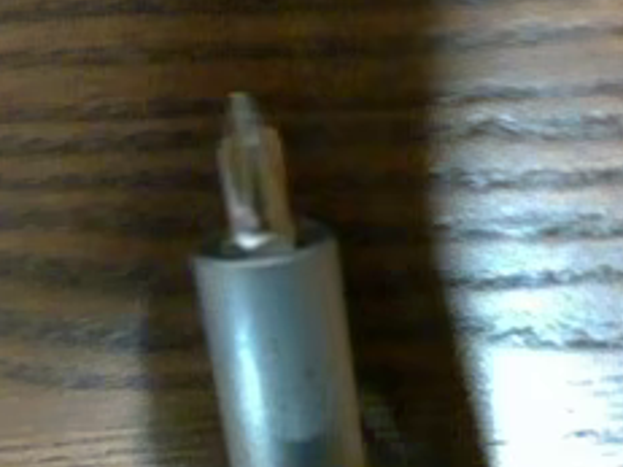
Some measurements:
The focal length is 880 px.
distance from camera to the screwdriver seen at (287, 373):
7.2 cm
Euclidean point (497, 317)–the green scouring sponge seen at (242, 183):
Not found
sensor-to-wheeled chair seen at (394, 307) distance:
No wheeled chair in view
